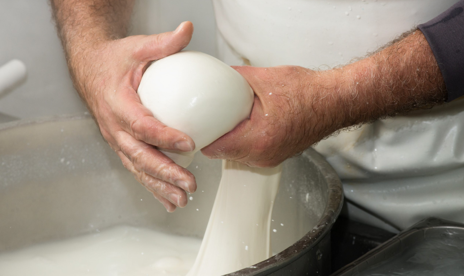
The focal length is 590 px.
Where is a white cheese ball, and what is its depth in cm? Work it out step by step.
Location: (195, 98)
Edges: (141, 78), (247, 116)
Span in the image = sqrt((247 - 141)^2 + (116 - 78)^2) = 113 px
True span ≈ 11.5 cm
Distance = focal length * true span / span in the image = 590 * 11.5 / 113 = 60.0 cm
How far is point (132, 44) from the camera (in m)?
0.666
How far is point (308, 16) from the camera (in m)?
0.716
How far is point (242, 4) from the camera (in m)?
0.771
